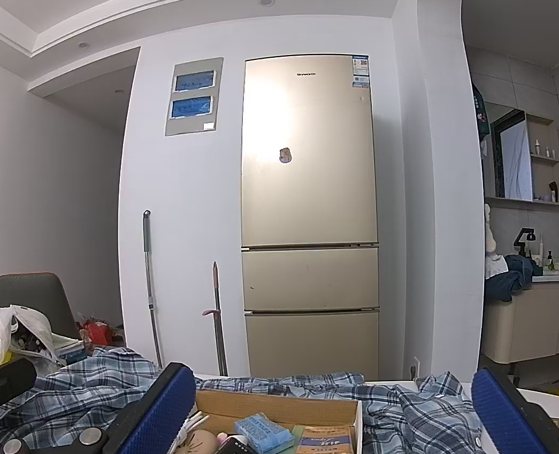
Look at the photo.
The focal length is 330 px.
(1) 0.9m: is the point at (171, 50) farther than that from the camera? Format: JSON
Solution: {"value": true}
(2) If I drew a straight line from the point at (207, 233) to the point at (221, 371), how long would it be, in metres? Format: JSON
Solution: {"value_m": 0.75}
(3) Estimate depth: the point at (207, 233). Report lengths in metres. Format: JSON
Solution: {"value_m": 1.81}
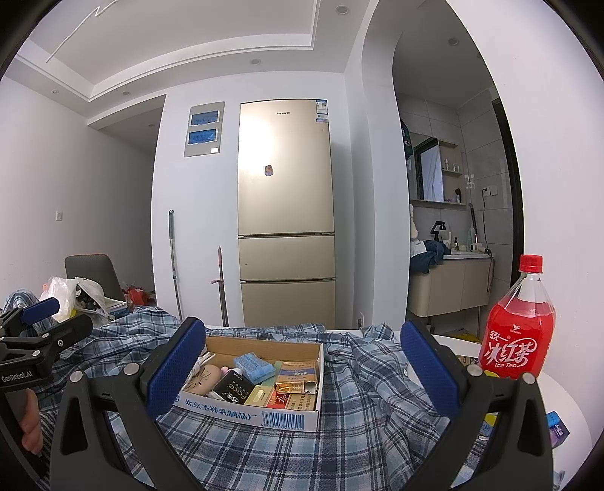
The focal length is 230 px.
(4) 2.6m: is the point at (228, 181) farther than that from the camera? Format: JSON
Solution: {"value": false}
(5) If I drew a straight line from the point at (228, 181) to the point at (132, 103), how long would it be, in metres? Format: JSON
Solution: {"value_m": 1.62}
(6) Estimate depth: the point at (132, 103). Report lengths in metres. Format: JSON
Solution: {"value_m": 1.59}
